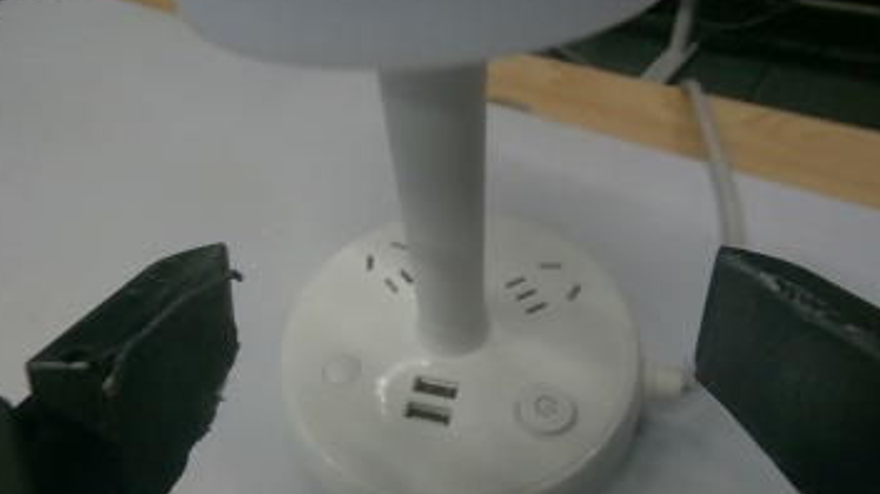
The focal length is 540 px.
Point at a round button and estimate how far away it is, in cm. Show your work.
Position in the image: (544, 402)
Edges: (517, 409), (574, 409)
Span in pixels = 574 - 517 = 57 px
True span ≈ 1.6 cm
Distance = focal length * true span / span in pixels = 540 * 1.6 / 57 = 15.2 cm
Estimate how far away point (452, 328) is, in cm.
16.4
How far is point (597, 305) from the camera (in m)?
0.180
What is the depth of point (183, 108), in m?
0.359
